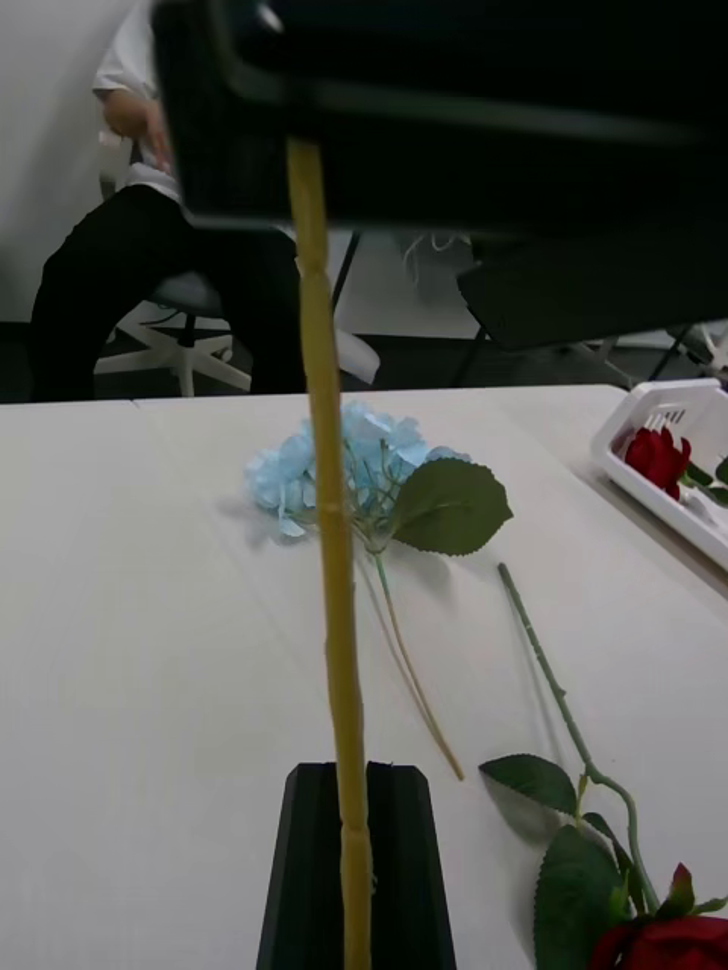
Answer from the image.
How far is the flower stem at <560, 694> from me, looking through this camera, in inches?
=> around 16.5 inches
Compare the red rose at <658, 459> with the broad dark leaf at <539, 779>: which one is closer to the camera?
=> the broad dark leaf
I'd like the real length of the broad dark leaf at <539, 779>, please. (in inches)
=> around 1.9 inches
